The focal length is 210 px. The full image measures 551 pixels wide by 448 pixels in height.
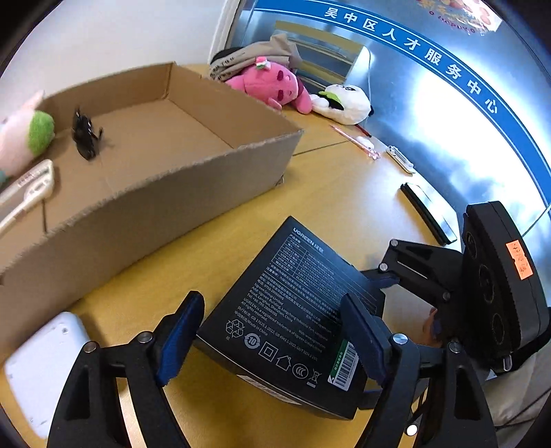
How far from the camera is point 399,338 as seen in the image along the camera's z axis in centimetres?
6.9

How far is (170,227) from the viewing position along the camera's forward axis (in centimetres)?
14.3

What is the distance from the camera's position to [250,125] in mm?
229

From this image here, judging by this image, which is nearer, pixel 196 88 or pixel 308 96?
pixel 196 88

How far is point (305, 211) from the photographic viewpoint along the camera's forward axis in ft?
0.785

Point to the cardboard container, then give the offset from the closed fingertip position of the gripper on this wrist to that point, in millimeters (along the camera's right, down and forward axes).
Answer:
(165, 179), offset (-57, -66, -31)

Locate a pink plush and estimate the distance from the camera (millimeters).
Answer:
(272, 86), 382 millimeters

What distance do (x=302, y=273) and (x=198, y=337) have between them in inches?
2.64

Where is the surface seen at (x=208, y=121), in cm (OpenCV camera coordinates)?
(-9.7, -17.6, 27.5)

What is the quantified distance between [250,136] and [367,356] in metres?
0.248

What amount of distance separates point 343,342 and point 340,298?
0.089 feet

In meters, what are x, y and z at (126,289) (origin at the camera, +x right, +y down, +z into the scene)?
(-0.110, 0.039, 0.128)

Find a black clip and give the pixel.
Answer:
(84, 134)

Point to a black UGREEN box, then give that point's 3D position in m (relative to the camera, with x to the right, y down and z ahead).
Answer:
[293,310], at (0.011, 0.038, 0.105)

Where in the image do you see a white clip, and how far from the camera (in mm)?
[401, 160], 501 mm

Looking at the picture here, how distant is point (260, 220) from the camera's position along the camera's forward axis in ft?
0.688

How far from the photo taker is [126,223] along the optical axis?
0.098 m

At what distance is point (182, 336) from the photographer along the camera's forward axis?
8.1cm

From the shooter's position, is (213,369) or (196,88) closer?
(213,369)

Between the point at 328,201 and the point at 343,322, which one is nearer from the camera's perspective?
the point at 343,322

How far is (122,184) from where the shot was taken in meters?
0.176

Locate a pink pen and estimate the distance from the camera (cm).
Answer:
(358, 143), 45.0 cm

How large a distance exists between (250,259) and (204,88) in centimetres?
26.7
